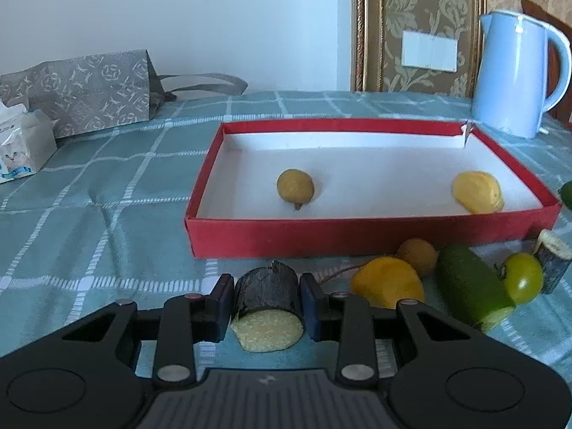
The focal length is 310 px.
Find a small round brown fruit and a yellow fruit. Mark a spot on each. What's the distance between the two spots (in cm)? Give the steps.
Small round brown fruit: pixel (293, 183), depth ~ 24.5 cm
Yellow fruit: pixel (477, 190), depth ~ 22.8 cm
Difference across the image ~ 16.2 cm
Depth difference = 24.5 - 22.8 = 1.7 cm
Straight-line distance = sqrt(difference across the image**2 + depth difference**2) = sqrt(16.2**2 + 1.7**2) = 16.3 cm
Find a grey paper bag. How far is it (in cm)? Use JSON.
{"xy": [86, 94], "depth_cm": 42.7}
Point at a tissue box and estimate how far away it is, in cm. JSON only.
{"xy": [14, 149], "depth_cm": 31.3}
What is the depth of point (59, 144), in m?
0.433
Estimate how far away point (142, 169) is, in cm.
33.3
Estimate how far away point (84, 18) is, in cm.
58.9
